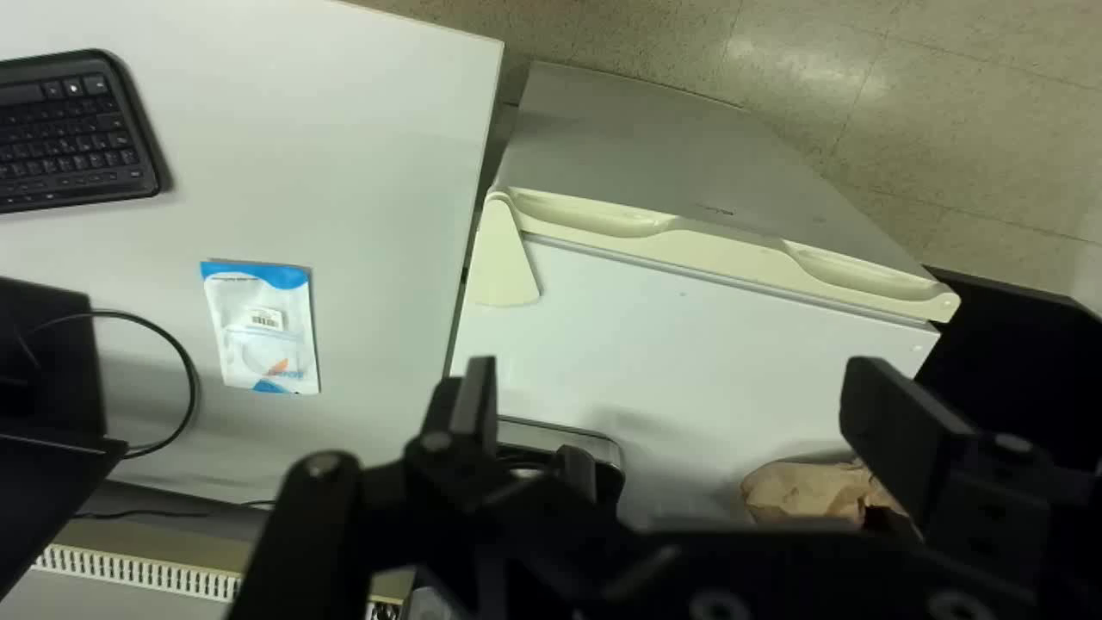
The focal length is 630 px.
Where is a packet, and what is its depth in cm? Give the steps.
Position in the image: (262, 327)
Endpoints: (215, 331), (313, 322)
Size in pixels = √((313 - 215)² + (331 - 322)²) = 98 px
Real size ≈ 12.3 cm
Depth = focal length · real size / size in pixels = 630 · 12.3 / 98 = 79.1 cm
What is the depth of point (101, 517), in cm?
85.3
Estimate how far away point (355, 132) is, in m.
0.632
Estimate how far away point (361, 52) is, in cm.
59.3
